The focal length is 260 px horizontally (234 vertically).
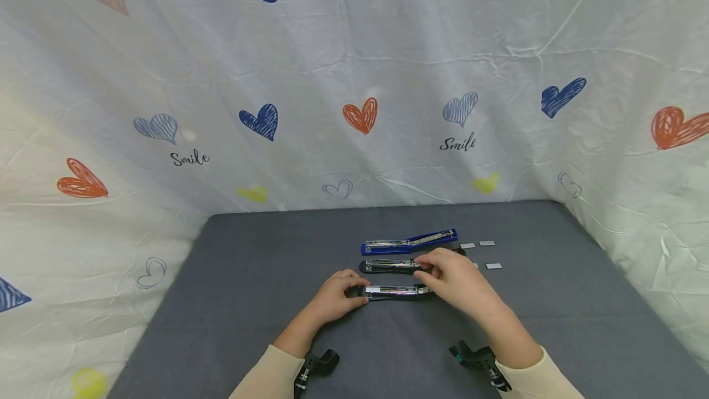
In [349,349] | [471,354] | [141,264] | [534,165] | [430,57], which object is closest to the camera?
[471,354]

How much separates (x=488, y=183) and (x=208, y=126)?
0.660 metres

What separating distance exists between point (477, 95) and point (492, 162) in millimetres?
201

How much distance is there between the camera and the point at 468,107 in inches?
20.46

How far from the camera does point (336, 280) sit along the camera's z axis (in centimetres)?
52.0

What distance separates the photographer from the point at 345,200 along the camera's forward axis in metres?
0.734

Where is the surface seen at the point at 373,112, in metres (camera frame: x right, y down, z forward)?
(0.030, -0.192, 0.527)

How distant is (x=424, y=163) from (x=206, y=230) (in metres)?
0.623

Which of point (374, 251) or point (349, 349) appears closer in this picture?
point (349, 349)

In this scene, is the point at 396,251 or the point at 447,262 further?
the point at 396,251

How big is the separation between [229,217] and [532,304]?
2.567 feet

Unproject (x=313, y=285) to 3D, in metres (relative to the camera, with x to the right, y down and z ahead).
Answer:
(-0.099, 0.214, 0.586)

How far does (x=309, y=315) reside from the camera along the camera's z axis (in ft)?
1.537

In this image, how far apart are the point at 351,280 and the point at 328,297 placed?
6.4cm

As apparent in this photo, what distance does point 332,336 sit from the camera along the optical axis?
0.495 metres

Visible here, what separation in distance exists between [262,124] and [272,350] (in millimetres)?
448

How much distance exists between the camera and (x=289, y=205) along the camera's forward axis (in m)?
0.746

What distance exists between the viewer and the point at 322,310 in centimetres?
47.6

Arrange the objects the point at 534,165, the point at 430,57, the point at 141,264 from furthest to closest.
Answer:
the point at 534,165 → the point at 141,264 → the point at 430,57

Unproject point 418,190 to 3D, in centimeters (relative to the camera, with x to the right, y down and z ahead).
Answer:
(16.2, -2.6, 70.2)

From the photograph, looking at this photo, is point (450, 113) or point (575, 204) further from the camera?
point (575, 204)

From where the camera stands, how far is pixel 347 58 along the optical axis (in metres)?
0.440

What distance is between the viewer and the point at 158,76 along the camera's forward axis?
1.441 feet
